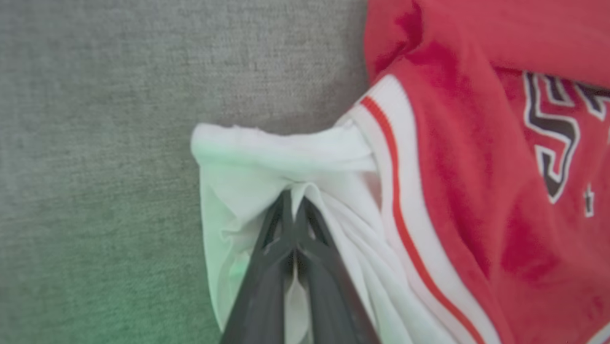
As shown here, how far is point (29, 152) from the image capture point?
9.1cm

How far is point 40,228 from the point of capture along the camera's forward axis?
0.091m

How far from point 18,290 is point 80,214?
30 millimetres

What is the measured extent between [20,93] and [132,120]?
0.036m

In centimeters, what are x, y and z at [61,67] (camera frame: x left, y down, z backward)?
(8.2, -3.5, -9.4)

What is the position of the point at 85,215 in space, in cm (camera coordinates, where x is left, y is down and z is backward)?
(7.1, 1.4, -9.5)

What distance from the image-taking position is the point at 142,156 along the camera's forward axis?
3.92 inches

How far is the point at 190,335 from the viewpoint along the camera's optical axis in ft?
0.344

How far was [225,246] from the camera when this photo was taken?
0.101 meters

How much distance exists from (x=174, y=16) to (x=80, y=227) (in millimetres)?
79

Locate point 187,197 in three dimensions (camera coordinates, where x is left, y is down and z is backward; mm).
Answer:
(41, 9, -104)

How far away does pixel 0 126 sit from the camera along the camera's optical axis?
89mm

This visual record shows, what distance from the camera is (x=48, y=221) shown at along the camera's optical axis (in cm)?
9.2

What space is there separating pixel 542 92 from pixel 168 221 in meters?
0.183

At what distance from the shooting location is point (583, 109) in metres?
0.151

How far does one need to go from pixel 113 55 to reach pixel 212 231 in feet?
0.230

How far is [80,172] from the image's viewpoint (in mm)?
95

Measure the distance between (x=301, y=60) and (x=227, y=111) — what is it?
0.116ft
